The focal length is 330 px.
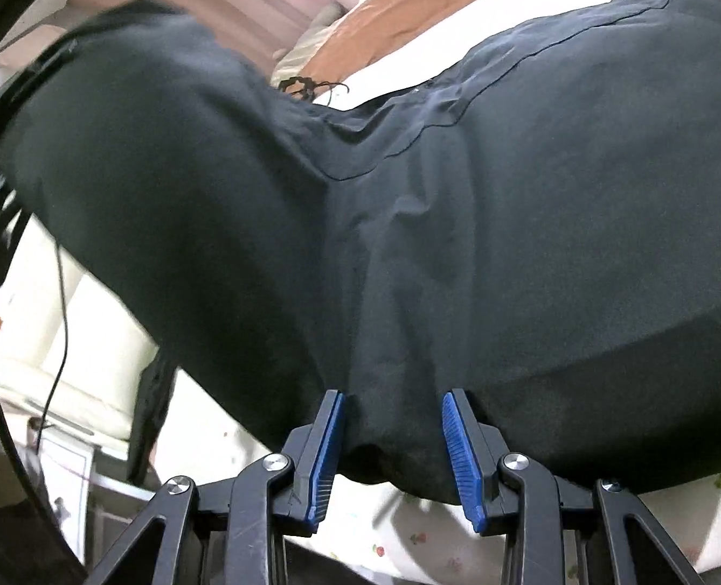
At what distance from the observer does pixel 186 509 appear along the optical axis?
5.5cm

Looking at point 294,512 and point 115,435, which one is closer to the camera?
point 294,512

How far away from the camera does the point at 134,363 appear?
898 millimetres

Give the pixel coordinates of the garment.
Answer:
(521, 204)

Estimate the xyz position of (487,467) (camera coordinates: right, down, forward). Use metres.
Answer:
(0.031, 0.043, 0.069)

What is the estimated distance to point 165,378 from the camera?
495mm

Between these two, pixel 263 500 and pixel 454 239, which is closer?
pixel 263 500

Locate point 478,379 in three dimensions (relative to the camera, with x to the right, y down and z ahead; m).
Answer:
(0.041, 0.030, 0.108)

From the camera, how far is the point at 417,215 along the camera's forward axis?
0.161 meters

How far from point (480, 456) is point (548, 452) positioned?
0.025 metres

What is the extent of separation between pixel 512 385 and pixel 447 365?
0.094 feet

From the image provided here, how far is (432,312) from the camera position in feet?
0.445

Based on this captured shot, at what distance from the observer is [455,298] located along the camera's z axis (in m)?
0.133

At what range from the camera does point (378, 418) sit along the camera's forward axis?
12.0cm

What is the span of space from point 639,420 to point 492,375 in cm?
5.3

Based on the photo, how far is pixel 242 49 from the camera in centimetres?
129.9

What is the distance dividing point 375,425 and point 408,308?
52 mm

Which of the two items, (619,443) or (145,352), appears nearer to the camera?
(619,443)
